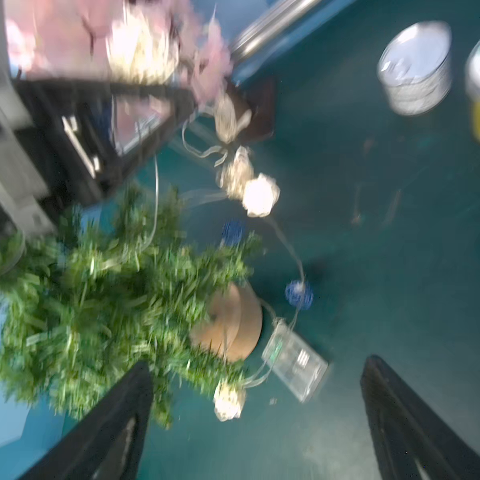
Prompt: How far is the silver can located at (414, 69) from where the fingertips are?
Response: I'd put it at 0.368 meters.

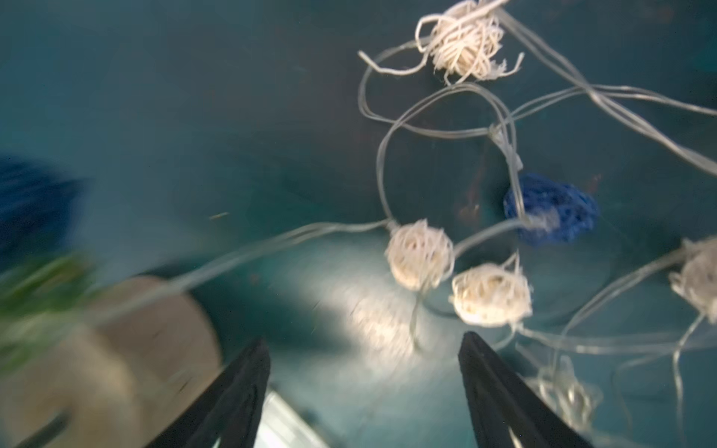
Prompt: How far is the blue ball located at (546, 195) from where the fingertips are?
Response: I'd put it at 0.105 meters.

